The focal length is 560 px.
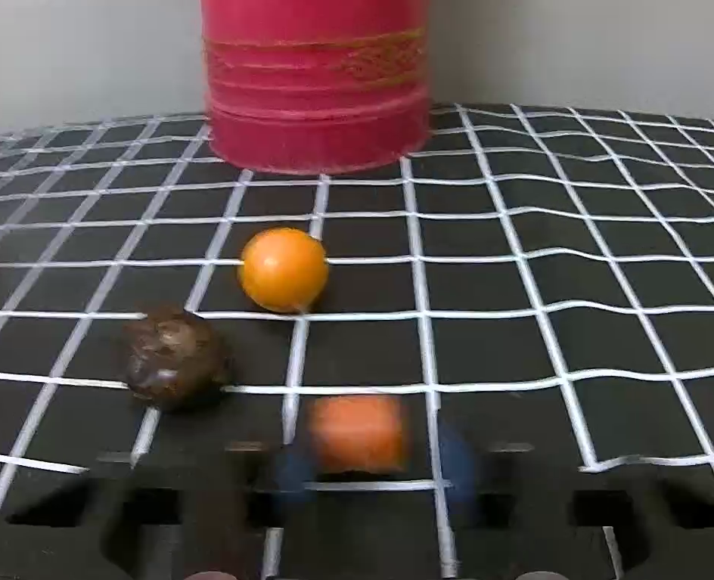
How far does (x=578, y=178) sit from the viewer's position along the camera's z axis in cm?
31.5

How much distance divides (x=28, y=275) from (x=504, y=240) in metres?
0.233

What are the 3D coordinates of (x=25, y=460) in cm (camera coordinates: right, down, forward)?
(-11.1, 5.7, 16.0)

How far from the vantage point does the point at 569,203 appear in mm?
290

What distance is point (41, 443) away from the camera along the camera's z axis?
166mm

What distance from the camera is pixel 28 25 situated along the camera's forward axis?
394mm

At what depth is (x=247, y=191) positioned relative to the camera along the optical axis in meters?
0.307

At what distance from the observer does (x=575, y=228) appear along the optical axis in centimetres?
26.9

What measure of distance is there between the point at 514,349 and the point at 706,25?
0.400 metres

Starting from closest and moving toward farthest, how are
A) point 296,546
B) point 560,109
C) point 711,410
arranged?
point 296,546, point 711,410, point 560,109

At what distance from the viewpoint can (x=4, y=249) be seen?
0.268 meters

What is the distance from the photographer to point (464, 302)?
0.223 m

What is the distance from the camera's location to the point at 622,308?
0.714 ft

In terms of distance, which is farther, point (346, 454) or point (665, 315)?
point (665, 315)

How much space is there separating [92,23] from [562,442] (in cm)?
45.9

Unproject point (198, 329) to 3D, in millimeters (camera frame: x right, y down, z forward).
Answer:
(-52, 13, 180)

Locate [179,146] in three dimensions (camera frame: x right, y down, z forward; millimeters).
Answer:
(-123, -99, 368)

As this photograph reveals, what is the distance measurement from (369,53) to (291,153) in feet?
0.238

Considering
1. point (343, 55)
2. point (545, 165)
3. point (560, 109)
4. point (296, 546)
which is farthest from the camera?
point (560, 109)

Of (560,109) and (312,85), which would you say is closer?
(312,85)

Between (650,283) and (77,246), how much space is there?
27.9cm

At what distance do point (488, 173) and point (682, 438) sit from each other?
0.653 ft
